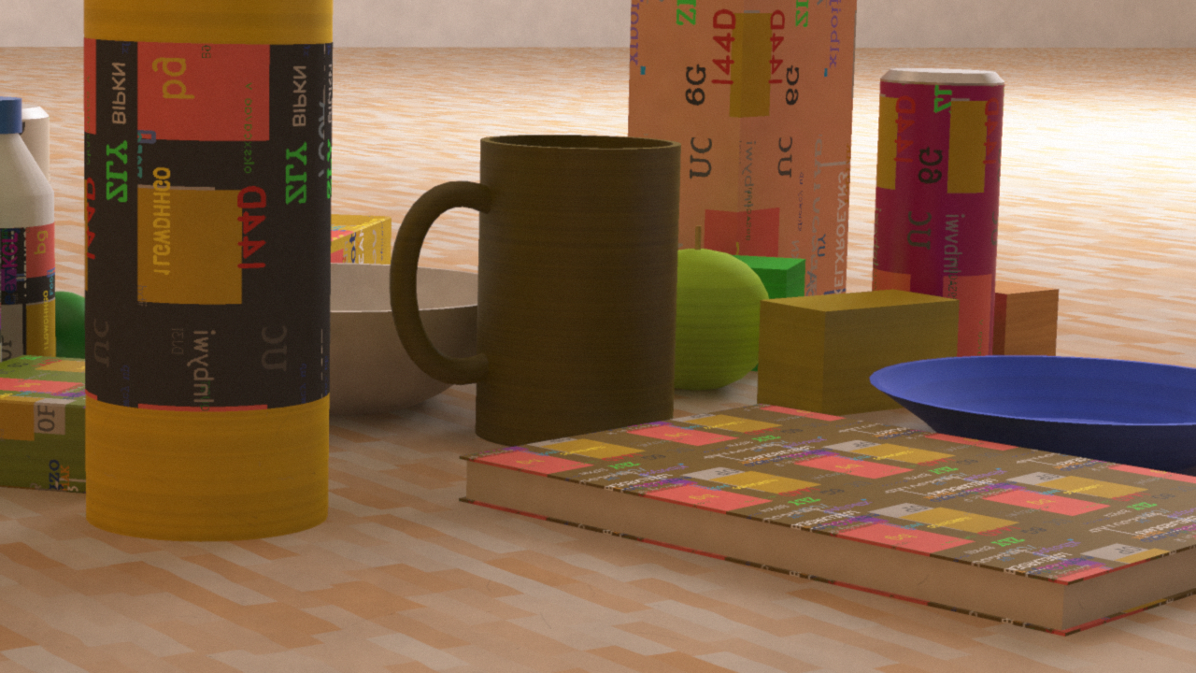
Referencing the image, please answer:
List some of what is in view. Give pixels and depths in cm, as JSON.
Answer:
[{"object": "block", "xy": [847, 347], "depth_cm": 102.6}, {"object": "mug", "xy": [559, 284], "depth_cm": 93.0}]

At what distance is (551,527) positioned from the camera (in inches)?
32.01

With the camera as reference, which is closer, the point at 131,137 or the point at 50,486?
the point at 131,137

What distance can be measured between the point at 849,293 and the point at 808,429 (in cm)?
17.2

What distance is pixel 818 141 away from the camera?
1.23m

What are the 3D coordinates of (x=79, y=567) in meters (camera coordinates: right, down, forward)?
(-0.150, 0.067, 0.745)

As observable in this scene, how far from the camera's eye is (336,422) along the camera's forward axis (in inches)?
38.81

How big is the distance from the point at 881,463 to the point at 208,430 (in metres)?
0.22

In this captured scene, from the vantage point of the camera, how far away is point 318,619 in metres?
0.69

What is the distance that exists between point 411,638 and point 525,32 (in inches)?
183.56

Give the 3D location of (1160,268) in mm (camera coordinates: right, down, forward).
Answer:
(343, -41, 1573)

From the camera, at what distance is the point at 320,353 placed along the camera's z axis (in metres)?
0.80

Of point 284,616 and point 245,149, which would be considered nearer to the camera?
point 284,616

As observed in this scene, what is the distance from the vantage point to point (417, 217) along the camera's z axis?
0.93m

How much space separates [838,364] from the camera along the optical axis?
1024mm

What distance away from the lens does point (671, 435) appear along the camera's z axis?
89.4 centimetres

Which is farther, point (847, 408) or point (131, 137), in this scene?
point (847, 408)

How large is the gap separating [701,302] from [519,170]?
0.479 ft
